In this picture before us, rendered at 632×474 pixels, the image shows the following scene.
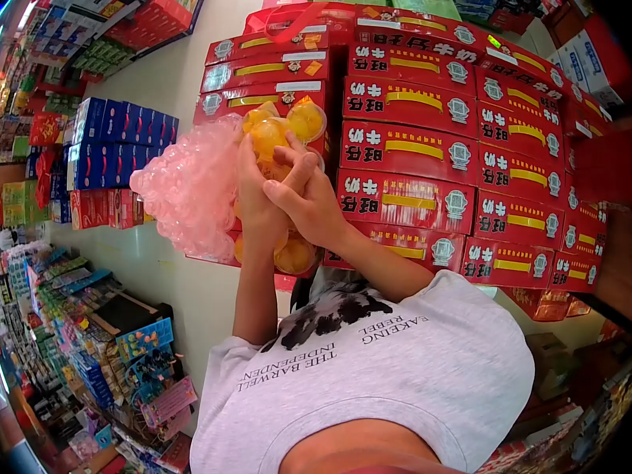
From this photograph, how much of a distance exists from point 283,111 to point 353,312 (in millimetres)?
344

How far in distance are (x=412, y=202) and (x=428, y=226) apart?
5.4 centimetres

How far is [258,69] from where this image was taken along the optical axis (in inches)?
14.61

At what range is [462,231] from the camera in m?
0.40

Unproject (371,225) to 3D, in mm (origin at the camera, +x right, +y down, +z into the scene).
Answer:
(102, -20, 435)

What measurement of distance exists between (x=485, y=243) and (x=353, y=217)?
0.28m

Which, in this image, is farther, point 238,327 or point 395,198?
point 395,198

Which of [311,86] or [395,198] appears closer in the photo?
[311,86]

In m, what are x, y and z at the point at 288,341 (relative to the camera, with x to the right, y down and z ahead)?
(-0.037, 0.151, 0.327)

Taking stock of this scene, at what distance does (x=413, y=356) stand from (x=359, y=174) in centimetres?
31.6

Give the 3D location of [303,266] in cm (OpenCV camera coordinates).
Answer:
(-2.0, 4.9, 40.0)

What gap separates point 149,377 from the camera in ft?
4.46

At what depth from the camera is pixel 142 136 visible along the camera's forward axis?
49.06 inches

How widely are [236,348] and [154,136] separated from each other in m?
1.71

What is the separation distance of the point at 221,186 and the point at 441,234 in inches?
15.73

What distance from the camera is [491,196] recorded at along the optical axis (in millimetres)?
378

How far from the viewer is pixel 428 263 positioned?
1.390ft

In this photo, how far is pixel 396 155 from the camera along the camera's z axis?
402 millimetres

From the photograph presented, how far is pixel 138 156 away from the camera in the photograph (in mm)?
1258

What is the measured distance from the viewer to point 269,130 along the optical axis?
31.4 cm
